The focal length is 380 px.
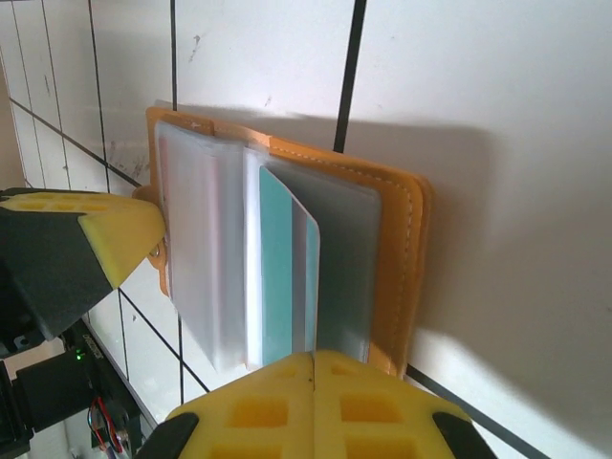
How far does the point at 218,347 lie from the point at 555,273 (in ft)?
0.416

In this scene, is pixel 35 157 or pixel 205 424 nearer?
pixel 205 424

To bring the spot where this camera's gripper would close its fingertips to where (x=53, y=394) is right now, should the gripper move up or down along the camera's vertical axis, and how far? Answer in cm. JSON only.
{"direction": "down", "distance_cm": 11.6}

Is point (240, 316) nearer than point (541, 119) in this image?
No

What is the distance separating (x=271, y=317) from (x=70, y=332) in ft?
1.307

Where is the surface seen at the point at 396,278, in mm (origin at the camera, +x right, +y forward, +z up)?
(24, 100, -12)

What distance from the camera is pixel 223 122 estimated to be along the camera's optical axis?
0.476 ft

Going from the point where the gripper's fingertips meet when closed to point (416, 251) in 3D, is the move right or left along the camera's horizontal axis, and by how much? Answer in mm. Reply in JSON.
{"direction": "right", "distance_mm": 26}

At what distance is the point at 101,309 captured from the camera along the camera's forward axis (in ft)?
1.153

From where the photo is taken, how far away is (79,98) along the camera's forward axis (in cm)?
26.5

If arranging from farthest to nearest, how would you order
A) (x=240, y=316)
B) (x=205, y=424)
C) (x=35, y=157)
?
(x=35, y=157) > (x=240, y=316) > (x=205, y=424)

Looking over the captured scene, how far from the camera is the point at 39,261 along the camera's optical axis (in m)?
0.151

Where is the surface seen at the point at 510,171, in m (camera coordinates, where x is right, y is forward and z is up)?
(0.043, 0.080, 0.013)

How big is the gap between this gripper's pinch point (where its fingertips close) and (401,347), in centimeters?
2.7

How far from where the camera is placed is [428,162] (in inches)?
3.63

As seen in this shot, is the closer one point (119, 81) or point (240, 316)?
point (240, 316)

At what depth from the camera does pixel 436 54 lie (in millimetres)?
85

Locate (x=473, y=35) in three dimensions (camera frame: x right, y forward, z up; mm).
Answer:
(35, 79, 42)

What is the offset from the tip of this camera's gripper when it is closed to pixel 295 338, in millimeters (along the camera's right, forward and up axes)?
(-6, 28, 1)

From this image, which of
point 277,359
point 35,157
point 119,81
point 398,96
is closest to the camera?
point 398,96

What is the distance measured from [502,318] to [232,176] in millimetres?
96

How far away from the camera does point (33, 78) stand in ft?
1.129

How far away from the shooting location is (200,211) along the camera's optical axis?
14.8 cm

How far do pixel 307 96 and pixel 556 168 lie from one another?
7.0 cm

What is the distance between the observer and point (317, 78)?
0.111 meters

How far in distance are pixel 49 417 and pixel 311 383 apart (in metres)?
0.392
